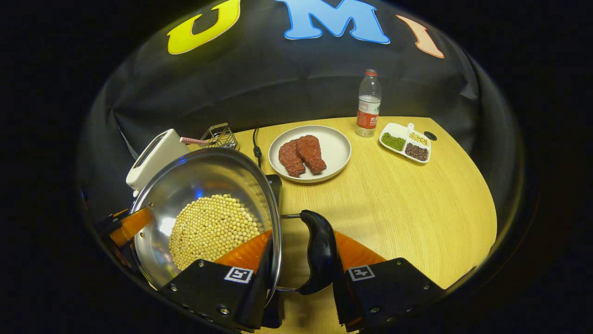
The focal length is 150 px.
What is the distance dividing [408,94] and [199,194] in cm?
71.9

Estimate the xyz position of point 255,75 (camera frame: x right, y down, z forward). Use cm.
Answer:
(-12.8, -32.5, 34.6)

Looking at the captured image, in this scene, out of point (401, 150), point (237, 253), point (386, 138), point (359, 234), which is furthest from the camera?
point (386, 138)

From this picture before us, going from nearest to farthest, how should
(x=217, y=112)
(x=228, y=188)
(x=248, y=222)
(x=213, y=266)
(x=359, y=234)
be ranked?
(x=213, y=266) < (x=248, y=222) < (x=228, y=188) < (x=359, y=234) < (x=217, y=112)

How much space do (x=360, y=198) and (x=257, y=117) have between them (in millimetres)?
426

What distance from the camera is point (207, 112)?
0.407 m

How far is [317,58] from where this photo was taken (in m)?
0.316

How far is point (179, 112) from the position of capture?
1.214ft

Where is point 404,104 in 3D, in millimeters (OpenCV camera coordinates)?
(417, -292, 411)

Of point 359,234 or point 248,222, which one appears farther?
point 359,234

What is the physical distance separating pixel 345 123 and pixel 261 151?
0.987 ft

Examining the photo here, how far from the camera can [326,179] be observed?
0.311 metres

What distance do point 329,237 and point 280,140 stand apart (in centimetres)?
33.9

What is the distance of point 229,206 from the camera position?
19.3 centimetres

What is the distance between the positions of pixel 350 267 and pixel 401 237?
0.230 m

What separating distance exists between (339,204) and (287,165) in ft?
0.505

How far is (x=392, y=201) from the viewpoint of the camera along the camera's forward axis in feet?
0.848

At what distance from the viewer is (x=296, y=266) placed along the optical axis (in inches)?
8.17

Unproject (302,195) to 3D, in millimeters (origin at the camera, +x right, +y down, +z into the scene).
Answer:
(11, 59, 313)

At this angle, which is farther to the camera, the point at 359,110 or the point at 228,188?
the point at 359,110

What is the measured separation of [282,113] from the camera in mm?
470

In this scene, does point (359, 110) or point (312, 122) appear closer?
point (359, 110)

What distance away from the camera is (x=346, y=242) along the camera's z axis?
0.339ft
